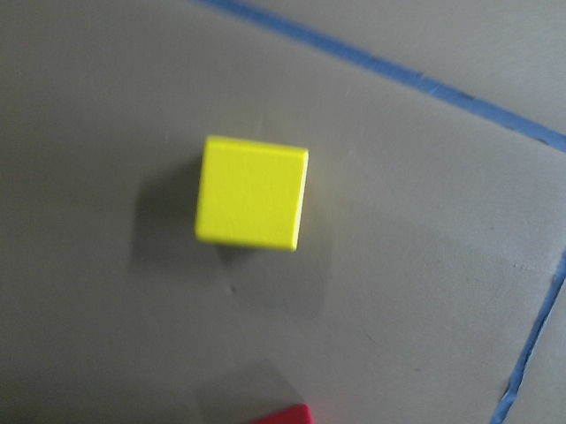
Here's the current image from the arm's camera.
Tell me the distance from the camera to the point at (520, 16). Measure in centimetres. Leave out the unit. Answer: 25.4
Can you measure the point at (386, 206) to the point at (415, 238) (centimetres)? Leave out the unit. Answer: 2.8
What's the camera depth reading for the point at (443, 284) (centimetres)? Leave out the unit. Answer: 26.4
Looking at this photo, what's the depth of the point at (415, 238) (centimetres)? Leave out the unit. Answer: 26.0
Tell me the distance between the point at (443, 284) and the point at (520, 16). Measure in centimetres. Leave out the unit. Answer: 17.5
please estimate depth for the point at (419, 193)
Measure in centimetres. Leave out the unit. Answer: 25.8
